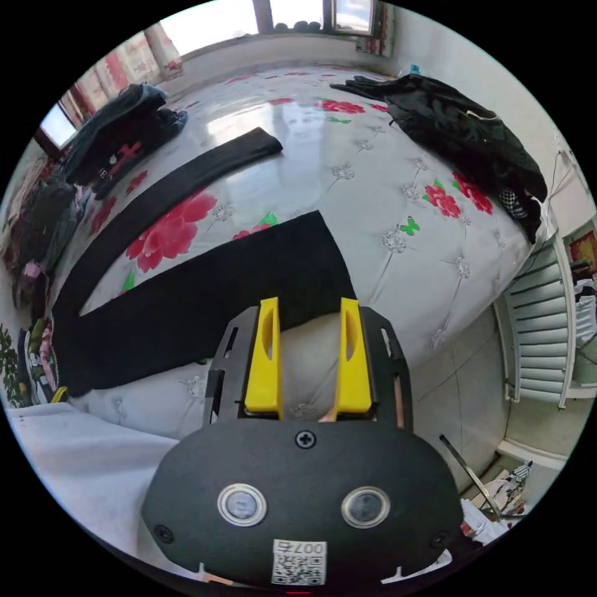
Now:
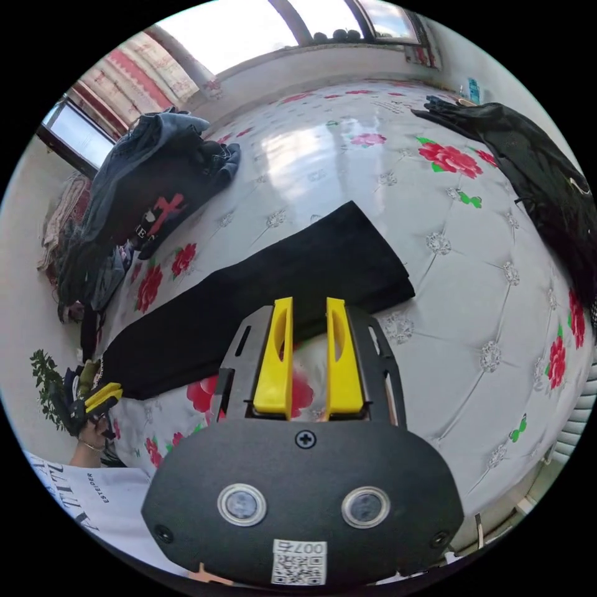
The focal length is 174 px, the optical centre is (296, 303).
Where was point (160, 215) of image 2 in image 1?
[121, 158]
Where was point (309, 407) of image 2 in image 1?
[214, 210]
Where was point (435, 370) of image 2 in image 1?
[296, 177]
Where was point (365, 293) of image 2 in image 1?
[252, 155]
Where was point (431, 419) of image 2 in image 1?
[300, 200]
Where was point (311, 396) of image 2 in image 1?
[215, 204]
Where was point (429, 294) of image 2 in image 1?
[292, 152]
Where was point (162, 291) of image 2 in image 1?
[116, 208]
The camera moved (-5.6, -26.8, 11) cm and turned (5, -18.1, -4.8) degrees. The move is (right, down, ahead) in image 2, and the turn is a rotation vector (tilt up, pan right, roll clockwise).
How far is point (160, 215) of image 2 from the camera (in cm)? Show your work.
Match in image 1: (121, 158)
Lens distortion: too large to triangulate
Depth by eye: about 38.3 cm
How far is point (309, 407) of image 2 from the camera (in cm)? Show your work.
Match in image 1: (214, 210)
Lens distortion: too large to triangulate
Depth by eye: about 18.7 cm
